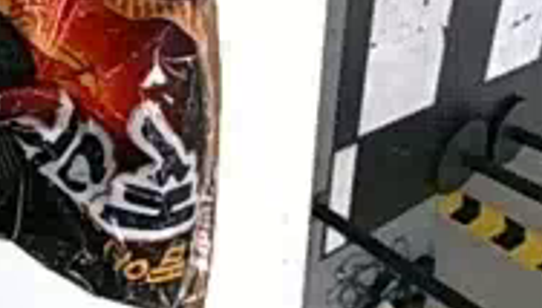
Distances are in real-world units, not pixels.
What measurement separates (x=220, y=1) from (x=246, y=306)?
34.5 cm

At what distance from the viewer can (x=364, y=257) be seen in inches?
94.04

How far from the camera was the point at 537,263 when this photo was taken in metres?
2.344

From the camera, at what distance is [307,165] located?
25.31 inches

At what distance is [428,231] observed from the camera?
265.4 centimetres

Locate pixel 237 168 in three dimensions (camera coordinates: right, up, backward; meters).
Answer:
(-0.032, -0.012, -0.577)

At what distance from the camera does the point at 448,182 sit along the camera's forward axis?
2513 mm

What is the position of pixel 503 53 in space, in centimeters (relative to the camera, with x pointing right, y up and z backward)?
(89.4, 39.7, -246.1)

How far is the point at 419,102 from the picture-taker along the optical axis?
2.194 meters

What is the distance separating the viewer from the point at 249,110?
554 mm

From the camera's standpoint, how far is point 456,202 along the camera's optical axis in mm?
2580

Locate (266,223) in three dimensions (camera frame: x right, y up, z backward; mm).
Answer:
(-6, -69, -641)

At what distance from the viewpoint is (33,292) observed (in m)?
0.482
